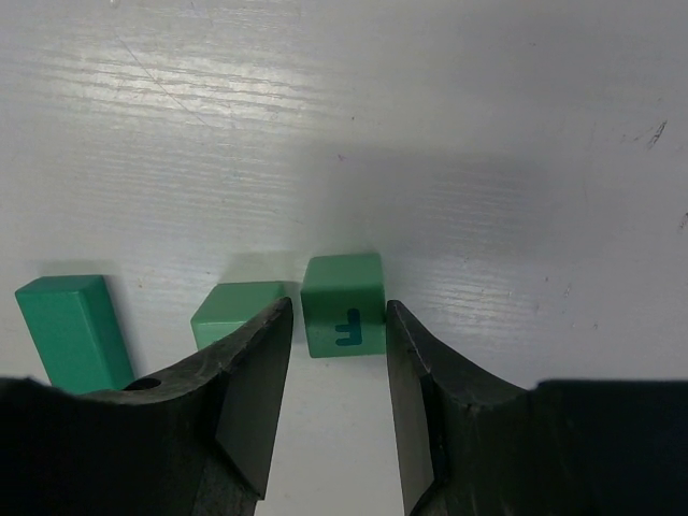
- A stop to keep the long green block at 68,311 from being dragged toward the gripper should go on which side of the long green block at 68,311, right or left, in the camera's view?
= right
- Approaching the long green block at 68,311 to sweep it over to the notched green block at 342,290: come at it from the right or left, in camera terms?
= left
